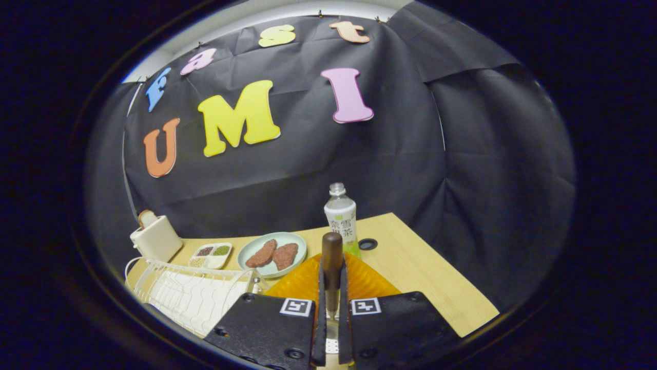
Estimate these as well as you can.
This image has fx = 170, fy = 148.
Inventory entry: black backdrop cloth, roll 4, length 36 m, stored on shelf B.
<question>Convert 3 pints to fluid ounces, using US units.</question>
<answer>48 US fluid ounces</answer>
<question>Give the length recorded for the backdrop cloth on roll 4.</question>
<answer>36 m</answer>
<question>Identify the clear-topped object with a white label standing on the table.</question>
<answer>It is a plastic drink bottle.</answer>
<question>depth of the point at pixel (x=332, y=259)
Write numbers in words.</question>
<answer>ten centimetres</answer>
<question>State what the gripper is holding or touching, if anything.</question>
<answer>A utensil with a brown handle</answer>
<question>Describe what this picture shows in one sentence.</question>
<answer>A fisheye view shows a gripper over a wooden table with a plate of meat, a divided dish, a bottle and a white wire rack, in front of a black backdrop with colourful letters.</answer>
